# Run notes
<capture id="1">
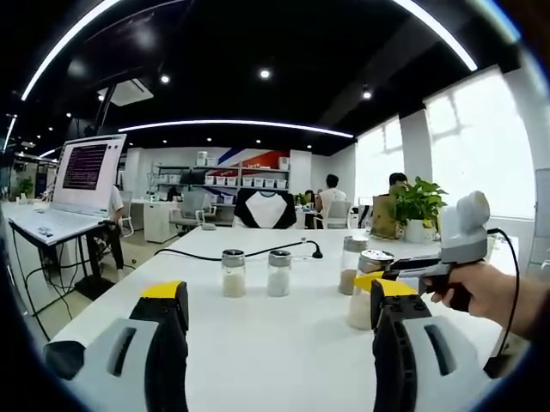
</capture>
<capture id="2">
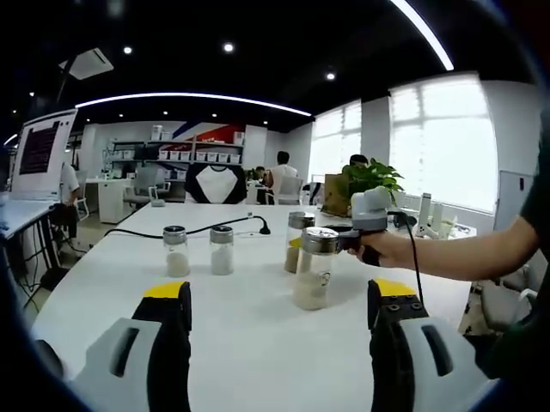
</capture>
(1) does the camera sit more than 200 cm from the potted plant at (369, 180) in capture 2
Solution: nope
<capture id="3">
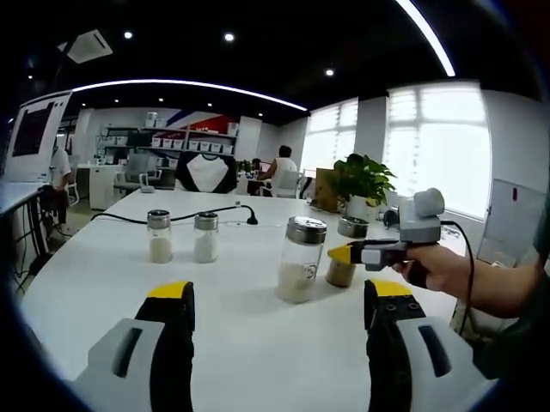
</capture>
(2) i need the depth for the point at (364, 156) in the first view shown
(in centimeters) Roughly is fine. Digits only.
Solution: 382
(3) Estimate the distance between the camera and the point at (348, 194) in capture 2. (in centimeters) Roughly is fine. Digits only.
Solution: 96
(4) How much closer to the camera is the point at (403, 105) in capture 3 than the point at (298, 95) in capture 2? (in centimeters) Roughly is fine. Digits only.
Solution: 132
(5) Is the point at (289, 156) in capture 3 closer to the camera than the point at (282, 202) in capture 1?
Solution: nope
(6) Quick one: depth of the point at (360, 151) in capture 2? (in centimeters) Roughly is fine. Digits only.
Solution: 292
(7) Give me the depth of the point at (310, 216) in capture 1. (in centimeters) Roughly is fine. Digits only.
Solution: 310
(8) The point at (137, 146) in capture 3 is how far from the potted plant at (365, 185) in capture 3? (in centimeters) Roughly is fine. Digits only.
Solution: 387
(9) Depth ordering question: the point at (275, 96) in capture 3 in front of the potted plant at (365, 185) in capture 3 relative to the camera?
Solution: nope
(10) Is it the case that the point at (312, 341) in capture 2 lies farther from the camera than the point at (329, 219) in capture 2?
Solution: nope
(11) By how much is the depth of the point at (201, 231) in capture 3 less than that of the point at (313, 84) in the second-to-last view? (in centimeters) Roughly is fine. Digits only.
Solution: 248
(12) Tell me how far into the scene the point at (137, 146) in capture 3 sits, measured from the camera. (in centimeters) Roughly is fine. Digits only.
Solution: 262
